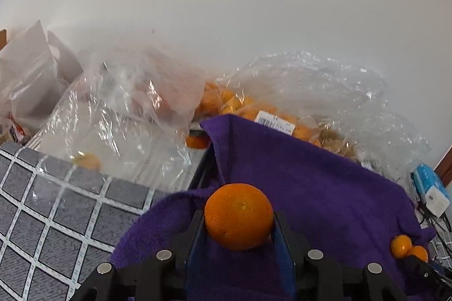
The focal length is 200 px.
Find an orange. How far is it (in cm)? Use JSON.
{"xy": [237, 213], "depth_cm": 10.4}
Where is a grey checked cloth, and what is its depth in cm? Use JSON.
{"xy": [72, 210], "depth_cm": 12.7}
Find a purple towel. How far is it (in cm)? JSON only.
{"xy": [350, 213], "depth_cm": 23.5}
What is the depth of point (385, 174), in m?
0.31
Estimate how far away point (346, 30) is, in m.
0.27
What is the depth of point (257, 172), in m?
0.24
